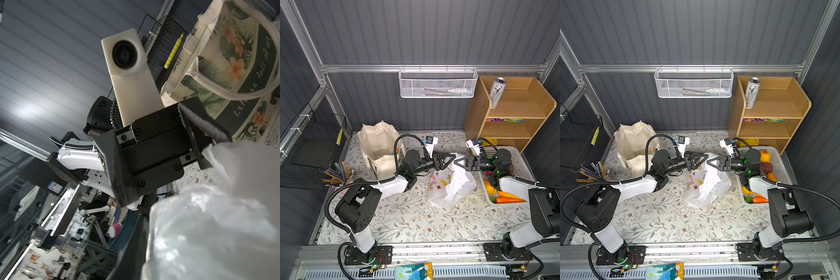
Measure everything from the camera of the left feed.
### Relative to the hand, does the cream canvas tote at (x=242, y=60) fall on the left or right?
right

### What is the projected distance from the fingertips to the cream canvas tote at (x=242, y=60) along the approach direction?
about 10.5 in

